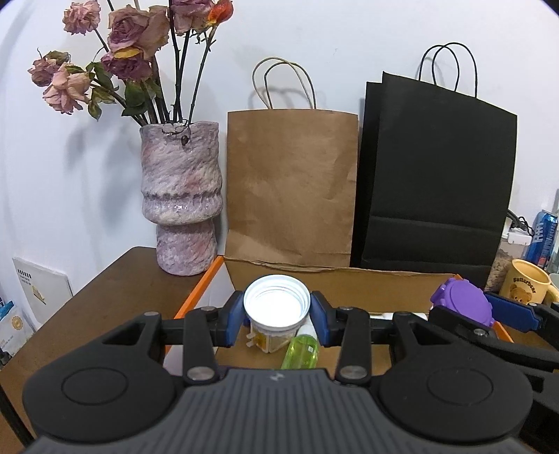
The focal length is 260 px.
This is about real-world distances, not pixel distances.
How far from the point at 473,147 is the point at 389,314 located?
0.883 ft

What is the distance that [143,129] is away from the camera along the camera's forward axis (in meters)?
0.32

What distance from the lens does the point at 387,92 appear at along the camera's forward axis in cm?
28.3

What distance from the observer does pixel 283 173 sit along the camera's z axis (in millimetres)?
382

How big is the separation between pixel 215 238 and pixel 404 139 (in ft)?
1.10

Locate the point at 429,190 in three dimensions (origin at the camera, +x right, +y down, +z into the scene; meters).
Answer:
(0.212, -0.060, 0.317)

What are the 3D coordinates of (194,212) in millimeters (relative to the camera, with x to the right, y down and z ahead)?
(-119, -29, 361)

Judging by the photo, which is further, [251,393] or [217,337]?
[217,337]

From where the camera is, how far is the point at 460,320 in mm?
117

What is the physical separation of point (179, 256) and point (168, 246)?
0.93 inches

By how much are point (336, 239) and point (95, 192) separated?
53.3 cm

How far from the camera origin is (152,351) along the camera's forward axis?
0.07 m

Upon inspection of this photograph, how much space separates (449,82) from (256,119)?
366 mm

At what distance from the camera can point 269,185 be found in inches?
15.42

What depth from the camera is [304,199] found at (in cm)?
38.4

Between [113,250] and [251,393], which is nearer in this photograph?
[251,393]

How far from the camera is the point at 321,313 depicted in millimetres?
121

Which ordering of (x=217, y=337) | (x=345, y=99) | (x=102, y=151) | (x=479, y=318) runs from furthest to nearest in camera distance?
1. (x=102, y=151)
2. (x=345, y=99)
3. (x=479, y=318)
4. (x=217, y=337)

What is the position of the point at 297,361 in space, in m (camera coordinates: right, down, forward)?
(0.019, 0.124, 0.232)

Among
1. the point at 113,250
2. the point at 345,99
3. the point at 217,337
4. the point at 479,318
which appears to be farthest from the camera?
the point at 113,250

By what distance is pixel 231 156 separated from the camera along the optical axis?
0.40m

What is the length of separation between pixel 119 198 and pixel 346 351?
22.47 inches

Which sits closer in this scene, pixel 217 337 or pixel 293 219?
pixel 217 337
